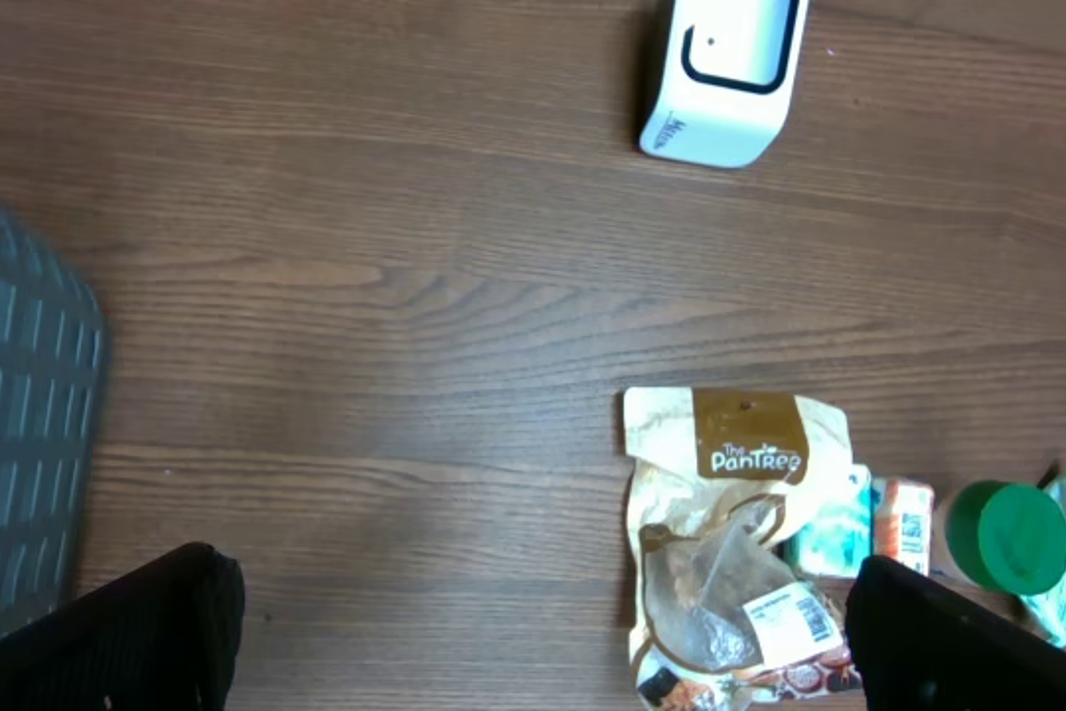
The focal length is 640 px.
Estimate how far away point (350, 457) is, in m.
0.40
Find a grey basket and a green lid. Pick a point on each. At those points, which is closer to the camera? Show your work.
Grey basket: at (6, 334), depth ≈ 25.5 cm
Green lid: at (1005, 522), depth ≈ 37.9 cm
Depths: 25.5 < 37.9
Answer: grey basket
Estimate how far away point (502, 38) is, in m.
0.46
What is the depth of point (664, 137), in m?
0.44
